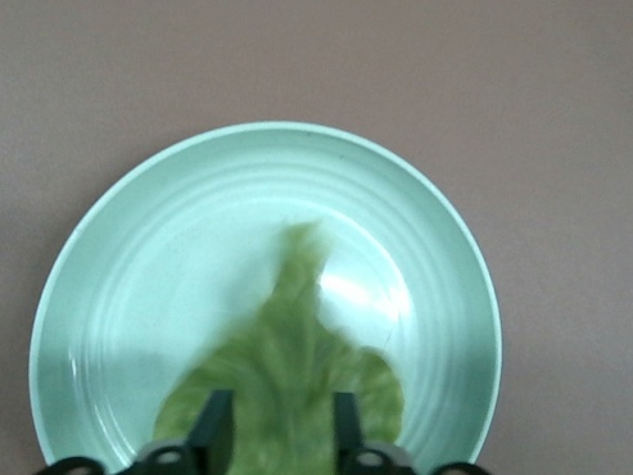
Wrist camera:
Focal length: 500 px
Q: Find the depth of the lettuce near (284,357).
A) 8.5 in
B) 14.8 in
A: A) 8.5 in
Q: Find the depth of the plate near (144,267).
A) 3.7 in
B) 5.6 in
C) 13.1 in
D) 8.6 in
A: D) 8.6 in
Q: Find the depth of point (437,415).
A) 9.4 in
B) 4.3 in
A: A) 9.4 in
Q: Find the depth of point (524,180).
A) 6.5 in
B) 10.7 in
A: B) 10.7 in
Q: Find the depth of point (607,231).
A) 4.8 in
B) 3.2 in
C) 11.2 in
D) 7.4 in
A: C) 11.2 in
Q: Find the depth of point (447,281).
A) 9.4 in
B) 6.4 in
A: A) 9.4 in
